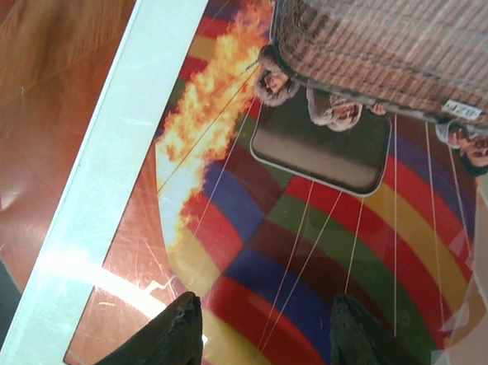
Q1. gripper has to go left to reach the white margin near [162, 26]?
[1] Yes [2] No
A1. [1]

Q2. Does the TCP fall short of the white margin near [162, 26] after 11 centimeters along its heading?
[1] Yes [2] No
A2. [2]

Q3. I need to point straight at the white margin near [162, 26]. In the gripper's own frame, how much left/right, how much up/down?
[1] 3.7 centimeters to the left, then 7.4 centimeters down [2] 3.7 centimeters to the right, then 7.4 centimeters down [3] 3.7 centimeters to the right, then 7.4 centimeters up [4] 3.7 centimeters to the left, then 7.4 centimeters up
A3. [4]

